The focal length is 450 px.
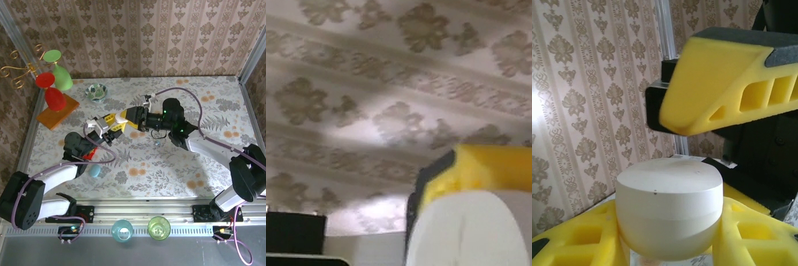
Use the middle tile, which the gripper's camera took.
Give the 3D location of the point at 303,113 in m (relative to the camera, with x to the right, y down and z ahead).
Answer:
(-0.129, -0.027, 0.659)

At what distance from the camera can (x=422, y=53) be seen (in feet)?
2.061

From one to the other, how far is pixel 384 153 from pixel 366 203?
0.082 meters

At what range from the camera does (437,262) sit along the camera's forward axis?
0.092m

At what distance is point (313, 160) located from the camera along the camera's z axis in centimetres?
67.8

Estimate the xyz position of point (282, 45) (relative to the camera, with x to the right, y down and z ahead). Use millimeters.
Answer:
(-151, -116, 634)

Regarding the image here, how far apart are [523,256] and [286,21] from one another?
0.603m

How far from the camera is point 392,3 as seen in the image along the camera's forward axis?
0.611m

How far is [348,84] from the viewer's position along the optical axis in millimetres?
645

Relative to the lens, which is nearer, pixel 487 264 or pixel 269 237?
pixel 487 264

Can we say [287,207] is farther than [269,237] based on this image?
Yes

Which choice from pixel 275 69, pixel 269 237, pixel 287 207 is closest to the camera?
pixel 269 237

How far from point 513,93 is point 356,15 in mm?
242

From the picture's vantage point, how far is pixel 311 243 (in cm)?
18.0

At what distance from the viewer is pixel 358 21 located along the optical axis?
62.0 cm

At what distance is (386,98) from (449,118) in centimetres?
9.4

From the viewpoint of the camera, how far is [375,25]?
24.44 inches

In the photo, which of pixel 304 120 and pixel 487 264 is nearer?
pixel 487 264

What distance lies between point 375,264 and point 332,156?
0.496 meters

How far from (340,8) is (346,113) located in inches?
5.62

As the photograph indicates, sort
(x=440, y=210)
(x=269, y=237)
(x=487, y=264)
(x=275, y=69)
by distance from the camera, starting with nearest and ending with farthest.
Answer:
(x=487, y=264)
(x=440, y=210)
(x=269, y=237)
(x=275, y=69)

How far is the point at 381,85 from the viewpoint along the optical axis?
2.111 ft

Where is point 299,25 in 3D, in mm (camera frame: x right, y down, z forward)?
(-128, -142, 626)
